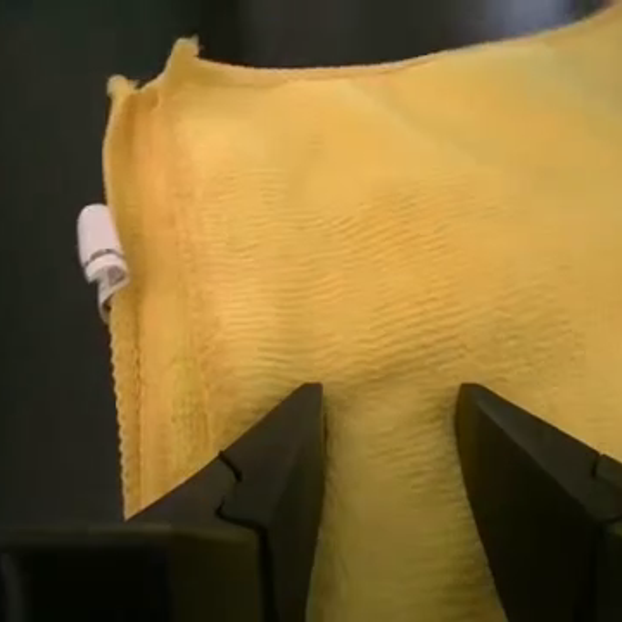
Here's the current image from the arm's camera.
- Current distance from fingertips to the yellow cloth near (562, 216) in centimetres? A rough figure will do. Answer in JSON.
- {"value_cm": 6}
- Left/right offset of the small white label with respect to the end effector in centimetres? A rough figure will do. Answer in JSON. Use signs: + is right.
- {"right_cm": -6}
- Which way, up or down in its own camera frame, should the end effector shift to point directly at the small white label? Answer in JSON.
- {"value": "up"}
